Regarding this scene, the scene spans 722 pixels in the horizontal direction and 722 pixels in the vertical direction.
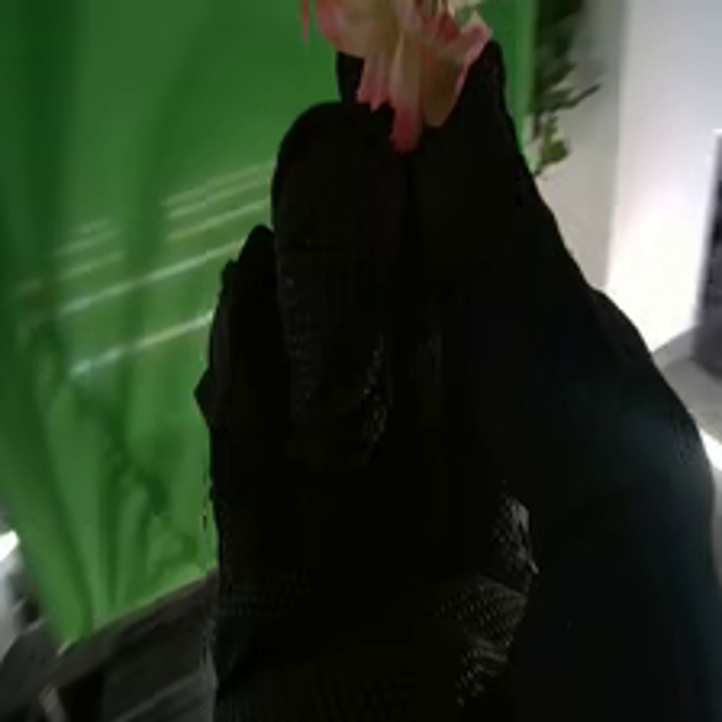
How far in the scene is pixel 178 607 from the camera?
2.317 meters

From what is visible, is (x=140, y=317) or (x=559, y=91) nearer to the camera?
(x=140, y=317)

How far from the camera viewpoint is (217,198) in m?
1.132

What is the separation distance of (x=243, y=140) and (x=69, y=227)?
50.0 centimetres

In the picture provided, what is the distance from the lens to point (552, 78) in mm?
2225

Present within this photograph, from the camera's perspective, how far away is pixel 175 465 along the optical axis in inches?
48.89

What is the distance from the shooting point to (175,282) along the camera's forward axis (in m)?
1.135

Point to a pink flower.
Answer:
(401, 56)

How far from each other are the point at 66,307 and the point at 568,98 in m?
2.606

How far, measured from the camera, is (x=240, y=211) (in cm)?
116.4

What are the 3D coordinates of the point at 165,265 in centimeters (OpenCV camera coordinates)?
(-61.3, -16.1, 111.9)

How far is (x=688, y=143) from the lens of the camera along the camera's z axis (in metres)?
2.281

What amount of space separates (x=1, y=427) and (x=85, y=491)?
0.230 m

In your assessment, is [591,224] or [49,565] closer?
[49,565]

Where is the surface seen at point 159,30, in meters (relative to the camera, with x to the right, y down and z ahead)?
(-0.567, -0.510, 0.998)

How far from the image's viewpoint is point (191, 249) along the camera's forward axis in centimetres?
113.5

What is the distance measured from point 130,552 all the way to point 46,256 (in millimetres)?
592
